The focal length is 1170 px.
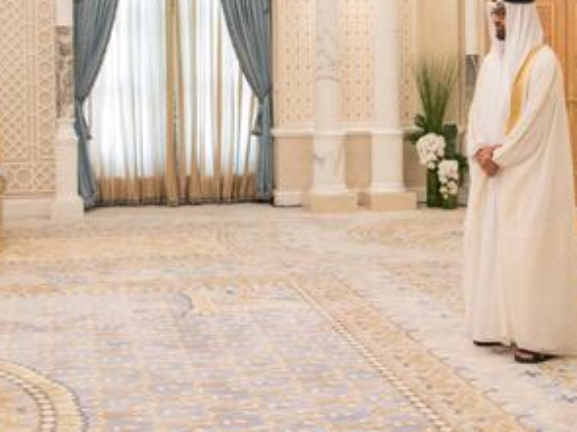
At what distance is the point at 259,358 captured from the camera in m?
5.59

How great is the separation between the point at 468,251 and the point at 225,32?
5.71m

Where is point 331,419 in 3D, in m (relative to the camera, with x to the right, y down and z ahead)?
(0.16, 0.79, 4.70)

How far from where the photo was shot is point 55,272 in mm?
7686

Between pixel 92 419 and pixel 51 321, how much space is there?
1722mm

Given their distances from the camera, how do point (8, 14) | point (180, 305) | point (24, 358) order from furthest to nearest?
1. point (8, 14)
2. point (180, 305)
3. point (24, 358)

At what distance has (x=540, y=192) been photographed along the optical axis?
18.0 ft

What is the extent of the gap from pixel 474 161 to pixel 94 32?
5770 millimetres

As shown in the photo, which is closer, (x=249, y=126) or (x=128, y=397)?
(x=128, y=397)

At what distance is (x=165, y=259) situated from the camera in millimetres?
8196

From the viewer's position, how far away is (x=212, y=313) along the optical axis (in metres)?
6.49

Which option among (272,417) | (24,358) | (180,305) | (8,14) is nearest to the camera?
(272,417)

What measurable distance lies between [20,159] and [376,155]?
3.27m

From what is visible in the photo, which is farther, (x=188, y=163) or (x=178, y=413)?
(x=188, y=163)

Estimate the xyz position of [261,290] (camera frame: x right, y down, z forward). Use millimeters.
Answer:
(-169, 442, 7129)

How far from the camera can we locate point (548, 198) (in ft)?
18.0

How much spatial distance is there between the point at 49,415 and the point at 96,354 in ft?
3.08

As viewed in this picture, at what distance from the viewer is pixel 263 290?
713 centimetres

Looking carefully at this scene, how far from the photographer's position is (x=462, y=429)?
15.1 ft

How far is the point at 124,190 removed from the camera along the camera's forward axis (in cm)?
1101

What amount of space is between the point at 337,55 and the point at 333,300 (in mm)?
4341

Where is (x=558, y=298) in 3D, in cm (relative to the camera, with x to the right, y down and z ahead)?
(124, 37, 552)

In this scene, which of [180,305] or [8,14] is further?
[8,14]
